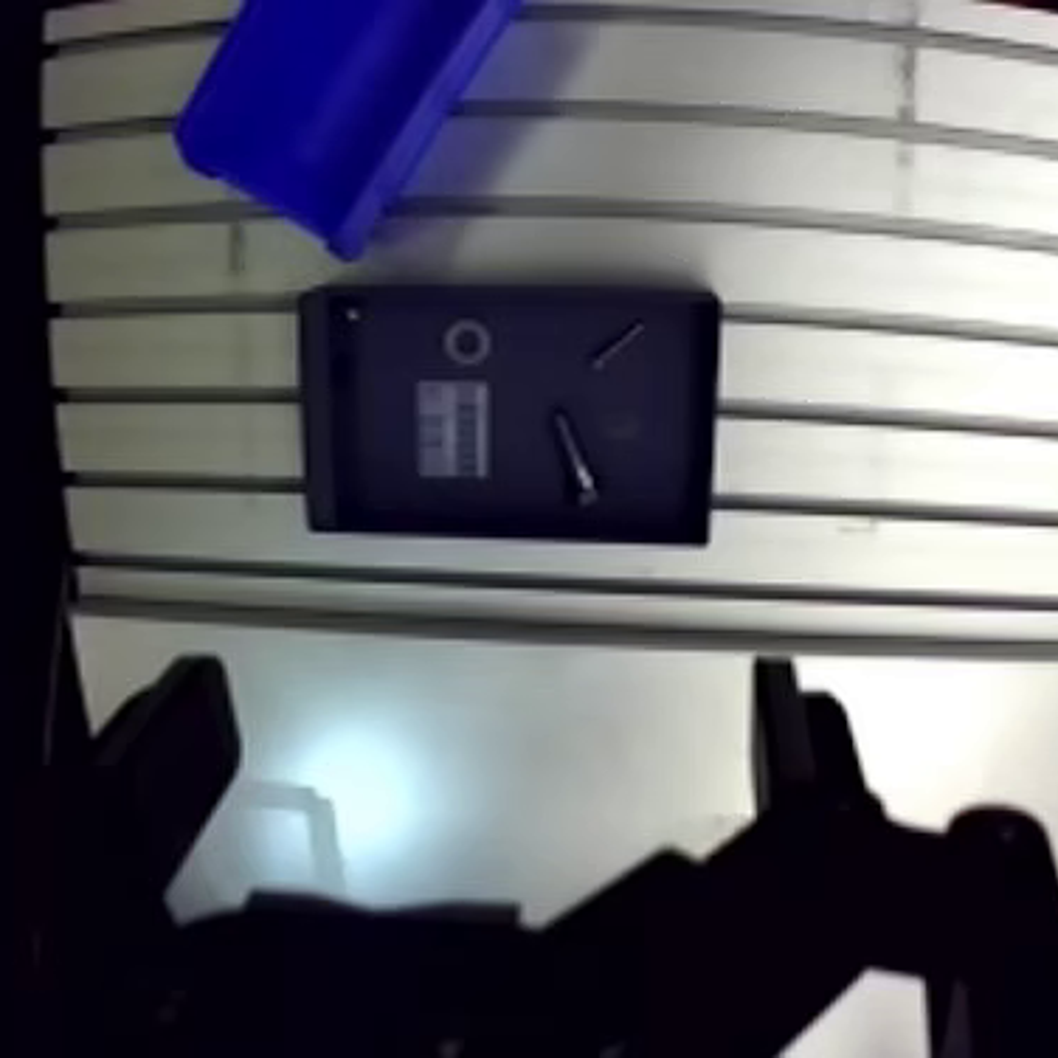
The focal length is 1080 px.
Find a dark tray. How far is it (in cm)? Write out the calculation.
Location: (457, 372)
Edge pixels: (305, 415), (713, 415)
Apparent size = 713 − 305 = 408 px
True size ≈ 20.7 cm
Distance from the camera = focal length × true size ÷ apparent size = 1080 × 20.7 ÷ 408 = 54.8 cm
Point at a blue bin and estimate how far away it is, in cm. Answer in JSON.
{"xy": [339, 74], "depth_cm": 48.8}
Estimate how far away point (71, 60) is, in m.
0.478
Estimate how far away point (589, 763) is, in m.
0.612
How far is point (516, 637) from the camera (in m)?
0.585
